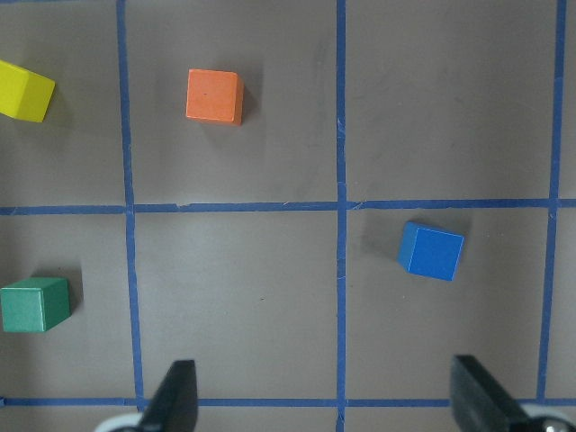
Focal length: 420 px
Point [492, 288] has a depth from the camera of 19 inches.
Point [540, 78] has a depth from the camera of 18 inches.
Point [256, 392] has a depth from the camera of 20 inches.
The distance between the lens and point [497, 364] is 19 inches.
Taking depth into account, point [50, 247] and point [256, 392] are 12 inches apart.
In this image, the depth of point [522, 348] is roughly 19 inches.
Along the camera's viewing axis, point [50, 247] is 19 inches out.
